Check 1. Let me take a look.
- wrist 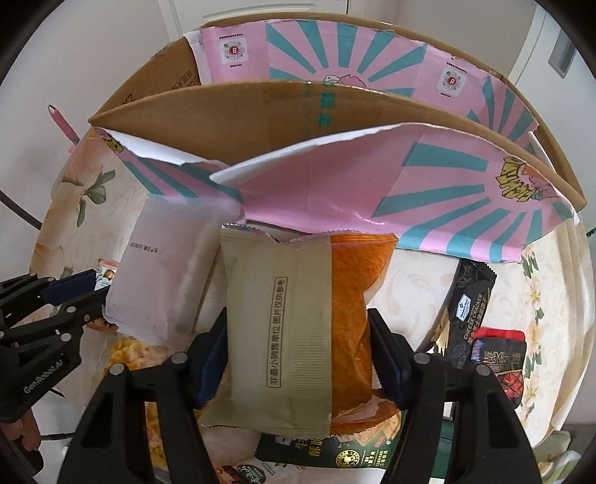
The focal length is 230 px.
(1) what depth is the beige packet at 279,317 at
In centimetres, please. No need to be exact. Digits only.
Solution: 8
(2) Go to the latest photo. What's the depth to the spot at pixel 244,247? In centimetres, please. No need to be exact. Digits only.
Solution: 10
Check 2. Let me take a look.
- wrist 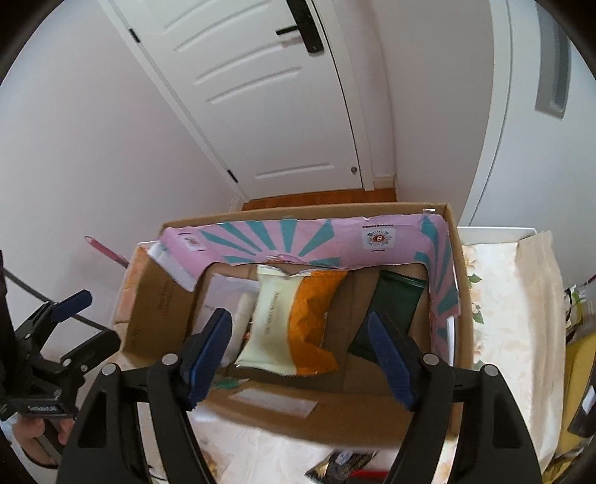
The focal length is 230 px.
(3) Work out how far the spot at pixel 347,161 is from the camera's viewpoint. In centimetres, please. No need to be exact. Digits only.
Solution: 110
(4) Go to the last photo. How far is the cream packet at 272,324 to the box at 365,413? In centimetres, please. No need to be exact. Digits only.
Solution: 11
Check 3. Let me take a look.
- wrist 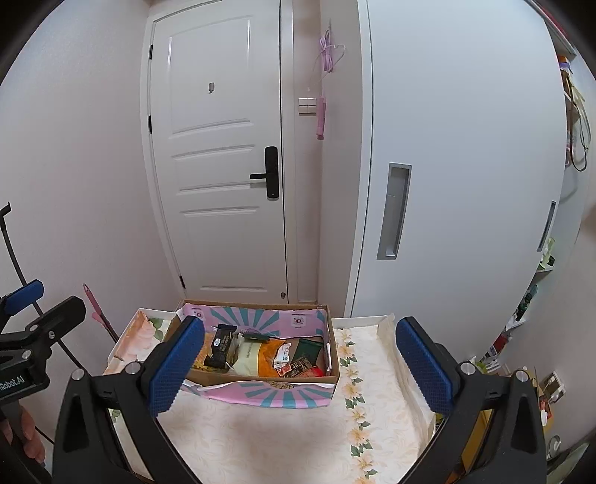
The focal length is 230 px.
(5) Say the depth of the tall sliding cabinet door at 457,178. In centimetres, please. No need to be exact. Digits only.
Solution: 36
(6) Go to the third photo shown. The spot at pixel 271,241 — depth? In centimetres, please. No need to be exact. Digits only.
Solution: 129
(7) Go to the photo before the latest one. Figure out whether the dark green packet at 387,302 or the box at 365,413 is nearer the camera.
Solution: box
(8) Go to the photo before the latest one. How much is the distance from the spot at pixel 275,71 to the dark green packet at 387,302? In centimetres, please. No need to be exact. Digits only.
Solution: 94
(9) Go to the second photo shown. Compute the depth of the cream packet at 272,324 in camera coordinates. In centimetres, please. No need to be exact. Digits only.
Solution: 19
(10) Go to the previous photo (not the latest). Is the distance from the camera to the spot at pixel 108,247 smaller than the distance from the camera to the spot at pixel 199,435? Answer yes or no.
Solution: no
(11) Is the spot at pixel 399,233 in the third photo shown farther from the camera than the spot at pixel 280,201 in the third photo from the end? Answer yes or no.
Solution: yes
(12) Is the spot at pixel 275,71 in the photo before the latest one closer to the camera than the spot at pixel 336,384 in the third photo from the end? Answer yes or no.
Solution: no
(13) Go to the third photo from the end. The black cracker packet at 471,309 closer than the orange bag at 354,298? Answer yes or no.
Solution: no
